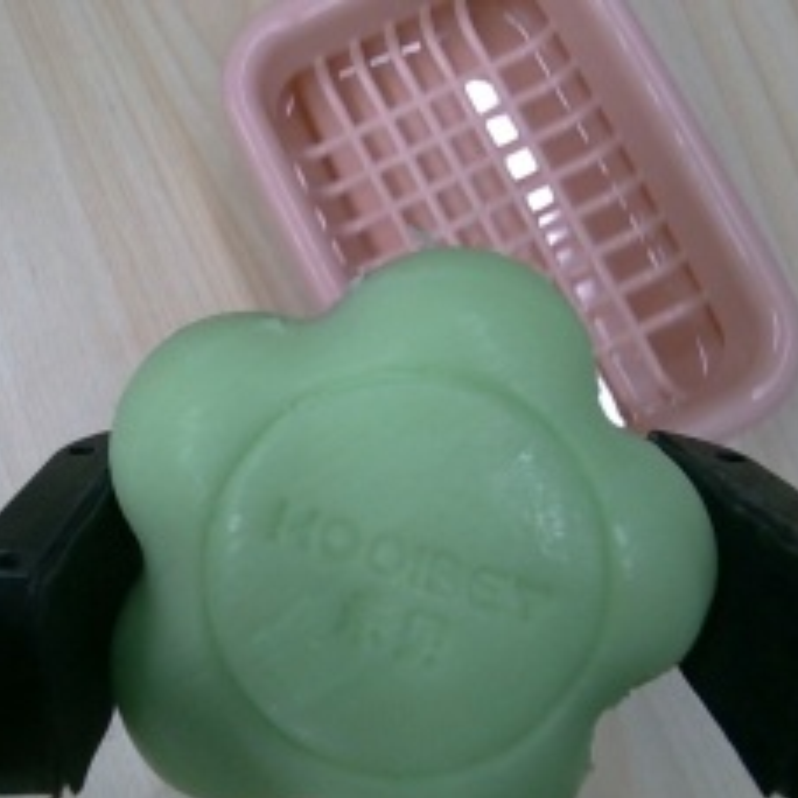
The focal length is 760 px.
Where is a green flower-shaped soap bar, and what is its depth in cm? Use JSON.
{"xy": [428, 551], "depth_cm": 6.7}
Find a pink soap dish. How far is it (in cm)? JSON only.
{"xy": [474, 124], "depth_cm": 17.4}
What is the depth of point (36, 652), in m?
0.065
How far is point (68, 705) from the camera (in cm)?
7.0
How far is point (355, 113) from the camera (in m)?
0.175
